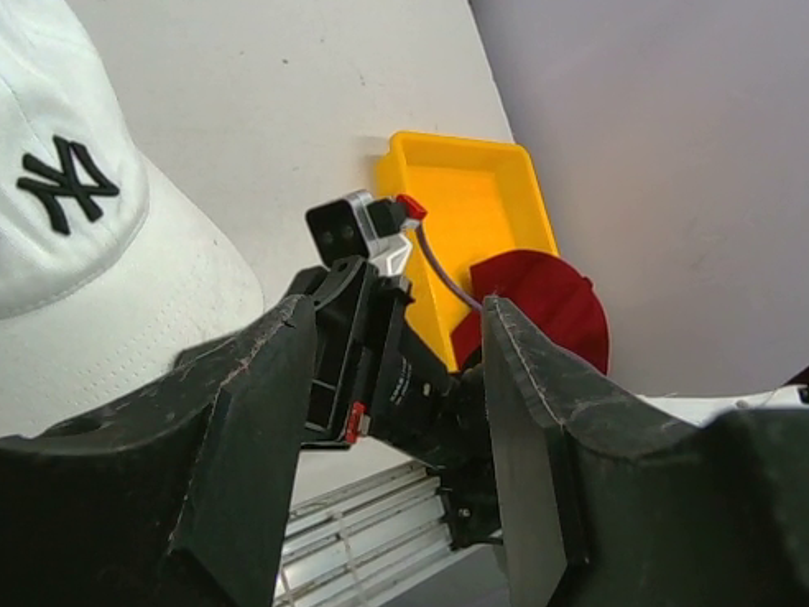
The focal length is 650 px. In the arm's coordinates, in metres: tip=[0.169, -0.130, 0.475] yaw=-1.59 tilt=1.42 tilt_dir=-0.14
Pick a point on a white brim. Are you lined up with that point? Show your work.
White brim: at (13, 375)
Where the gripper would land, going straight down: (4, 490)
Gap right in the image ≈ -0.049 m
Gap up in the image ≈ 0.014 m
Image right, in the arm's axes = (cos(yaw), sin(yaw)) = (cos(-1.59), sin(-1.59)) = (-0.019, -1.000)
Image up, in the arm's axes = (-sin(yaw), cos(yaw)) = (1.000, -0.019)
Move = gap right × image right + gap up × image up = -0.049 × (-0.019, -1.000) + 0.014 × (1.000, -0.019) = (0.015, 0.049) m
Target = tip + move = (0.169, -0.130) + (0.015, 0.049) = (0.184, -0.081) m
Distance to move = √(0.015² + 0.049²) = 0.051 m
Lined up (within 0.02 m)? 0.051 ≥ 0.02, so no
